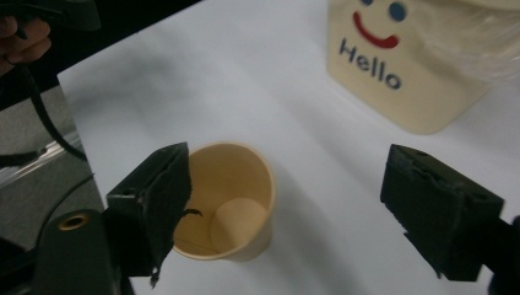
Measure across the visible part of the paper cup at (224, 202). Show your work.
Real size ≈ 7.2 cm
Edge pixels: (220, 259), (230, 142)
Apparent size = sqrt((230 - 220)^2 + (259 - 142)^2) = 117 px
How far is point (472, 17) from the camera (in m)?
0.149
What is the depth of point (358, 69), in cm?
25.3
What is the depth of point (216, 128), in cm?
29.1
